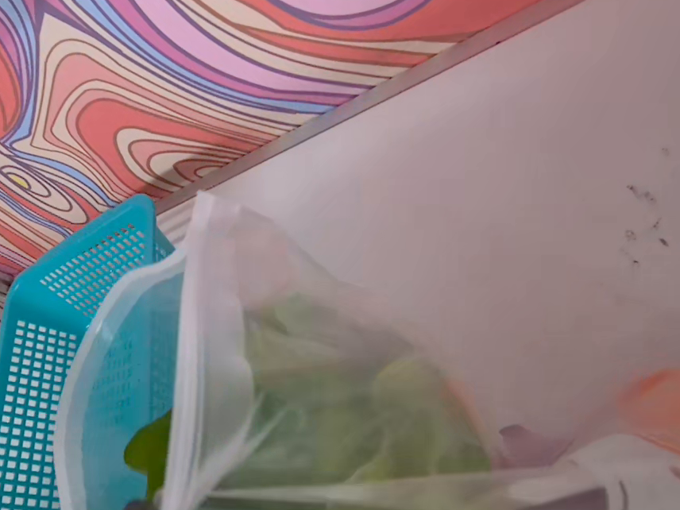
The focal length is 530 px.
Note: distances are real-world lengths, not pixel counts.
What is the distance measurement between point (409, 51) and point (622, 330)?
0.920 ft

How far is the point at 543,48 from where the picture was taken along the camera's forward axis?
0.468 metres

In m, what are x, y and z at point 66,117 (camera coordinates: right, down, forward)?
(-0.307, -0.147, 0.545)

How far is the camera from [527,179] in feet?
1.428

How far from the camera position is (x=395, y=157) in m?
0.498

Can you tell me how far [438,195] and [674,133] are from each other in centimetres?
13.5

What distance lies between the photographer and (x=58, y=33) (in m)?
0.455

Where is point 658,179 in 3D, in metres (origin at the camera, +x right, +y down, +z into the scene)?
(0.176, -0.044, 0.399)

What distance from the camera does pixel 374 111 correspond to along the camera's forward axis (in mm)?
529

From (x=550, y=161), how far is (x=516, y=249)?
6.2cm

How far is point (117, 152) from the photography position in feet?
1.966

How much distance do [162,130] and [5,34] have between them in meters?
0.194

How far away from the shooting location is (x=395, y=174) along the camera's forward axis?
1.612 ft

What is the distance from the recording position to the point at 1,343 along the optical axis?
534mm

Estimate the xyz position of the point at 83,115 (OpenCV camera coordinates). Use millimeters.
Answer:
(-285, -148, 545)

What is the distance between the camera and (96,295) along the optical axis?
0.590 meters

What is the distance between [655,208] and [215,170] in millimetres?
411

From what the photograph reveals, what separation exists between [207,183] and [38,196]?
24.9 cm
